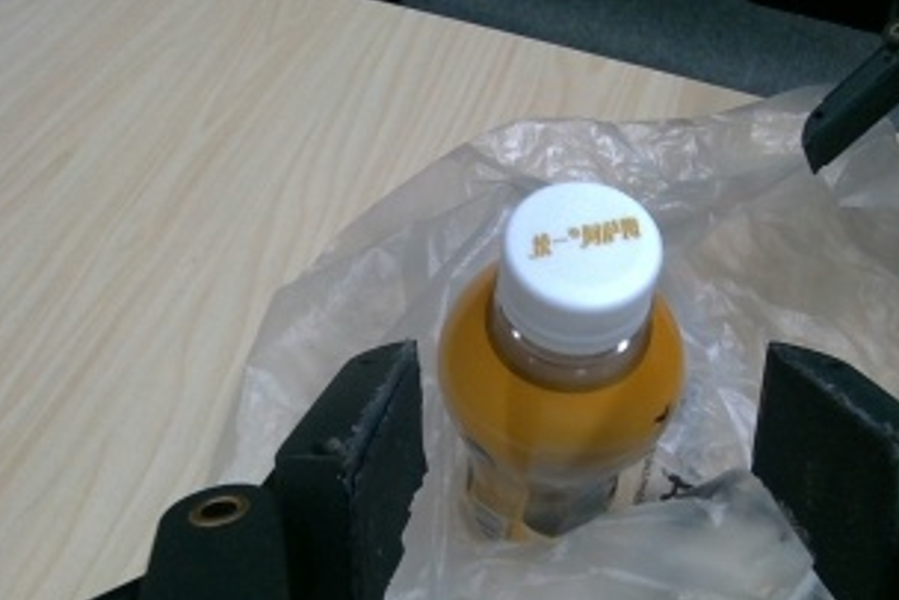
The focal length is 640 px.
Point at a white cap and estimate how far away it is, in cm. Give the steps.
Position in the image: (581, 255)
Edges: (558, 348), (599, 185)
Size in the image = √((599 − 558)² + (348 − 185)²) = 168 px
Real size ≈ 3.2 cm
Depth = focal length × real size / size in the image = 640 × 3.2 / 168 = 12.2 cm
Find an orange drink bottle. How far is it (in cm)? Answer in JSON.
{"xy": [560, 341], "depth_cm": 12.0}
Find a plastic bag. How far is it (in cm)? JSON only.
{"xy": [808, 252], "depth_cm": 31.6}
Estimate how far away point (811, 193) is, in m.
0.329
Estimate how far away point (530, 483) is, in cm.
15.0
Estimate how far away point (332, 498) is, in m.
0.068
